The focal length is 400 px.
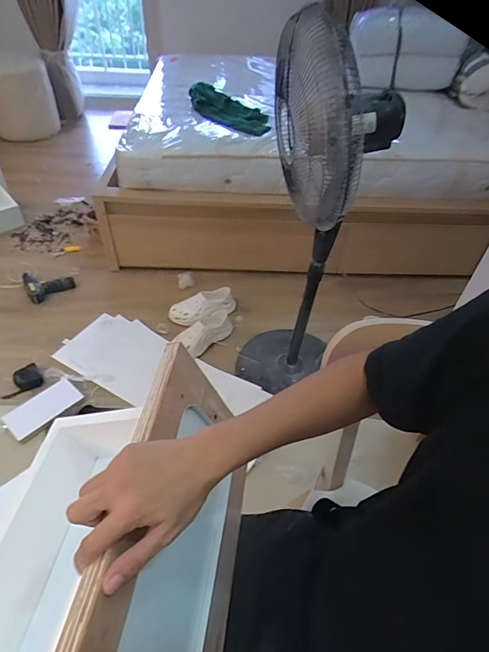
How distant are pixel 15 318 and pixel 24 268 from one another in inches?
11.72

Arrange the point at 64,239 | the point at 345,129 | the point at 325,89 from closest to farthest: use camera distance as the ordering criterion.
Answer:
1. the point at 325,89
2. the point at 345,129
3. the point at 64,239

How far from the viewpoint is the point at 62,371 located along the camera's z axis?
4.739 ft

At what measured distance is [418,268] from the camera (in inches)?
70.26

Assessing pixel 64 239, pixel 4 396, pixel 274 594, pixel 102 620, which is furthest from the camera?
pixel 64 239

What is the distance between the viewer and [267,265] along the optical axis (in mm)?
1866

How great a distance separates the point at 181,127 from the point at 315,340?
1095 mm

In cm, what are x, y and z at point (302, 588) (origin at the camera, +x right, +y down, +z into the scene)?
(6.5, 29.6, 45.0)

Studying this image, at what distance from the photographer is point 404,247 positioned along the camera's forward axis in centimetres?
170.7

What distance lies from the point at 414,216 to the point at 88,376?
141.2cm

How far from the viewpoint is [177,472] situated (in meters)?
0.36

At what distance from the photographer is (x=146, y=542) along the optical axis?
0.34 meters

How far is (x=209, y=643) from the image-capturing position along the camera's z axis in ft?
1.49

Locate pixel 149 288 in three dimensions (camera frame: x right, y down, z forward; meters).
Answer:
(-0.419, -0.166, 1.741)

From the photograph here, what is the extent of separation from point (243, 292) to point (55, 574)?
4.157 feet

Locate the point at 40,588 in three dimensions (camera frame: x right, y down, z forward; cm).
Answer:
(-30.0, 38.6, 58.9)

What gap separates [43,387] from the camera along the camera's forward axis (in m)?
1.38

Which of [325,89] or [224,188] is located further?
[224,188]

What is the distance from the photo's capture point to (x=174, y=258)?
1898 millimetres

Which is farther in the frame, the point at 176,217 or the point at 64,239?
the point at 64,239

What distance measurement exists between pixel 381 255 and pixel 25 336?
1517 millimetres

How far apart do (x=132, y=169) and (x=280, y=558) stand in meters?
1.48
